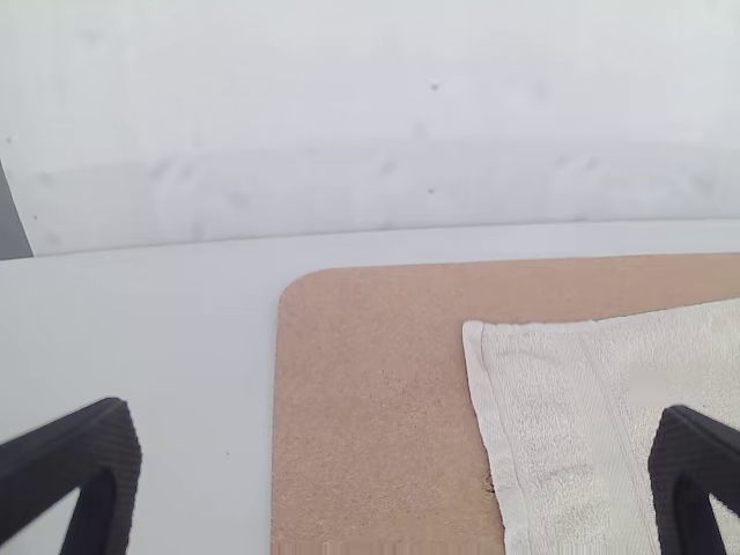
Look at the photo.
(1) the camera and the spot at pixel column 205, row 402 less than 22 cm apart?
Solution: no
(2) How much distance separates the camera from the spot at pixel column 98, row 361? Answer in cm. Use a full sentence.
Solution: From the lens, the spot at pixel column 98, row 361 is about 40.0 cm away.
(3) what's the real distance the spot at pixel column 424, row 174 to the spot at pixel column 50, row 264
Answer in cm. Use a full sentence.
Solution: The actual distance between the spot at pixel column 424, row 174 and the spot at pixel column 50, row 264 is close to 46.9 cm.
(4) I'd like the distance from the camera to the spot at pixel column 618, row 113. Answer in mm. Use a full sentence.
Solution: The spot at pixel column 618, row 113 is at a depth of 739 mm.
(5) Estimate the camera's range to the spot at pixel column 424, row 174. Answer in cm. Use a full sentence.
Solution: Measured from the camera, the spot at pixel column 424, row 174 is 78.3 cm away.
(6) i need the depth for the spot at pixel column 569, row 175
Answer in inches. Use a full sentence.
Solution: The spot at pixel column 569, row 175 sits 31.6 in from the camera.
